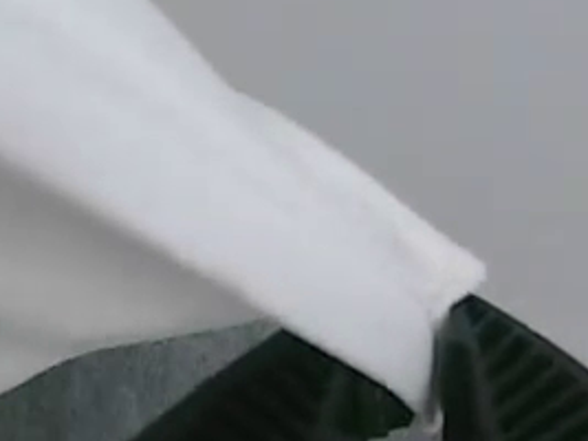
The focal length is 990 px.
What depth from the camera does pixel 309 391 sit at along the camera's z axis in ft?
0.349

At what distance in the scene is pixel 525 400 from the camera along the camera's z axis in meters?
0.100

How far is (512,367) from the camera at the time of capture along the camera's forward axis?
0.105 m

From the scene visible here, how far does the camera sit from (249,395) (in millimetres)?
105
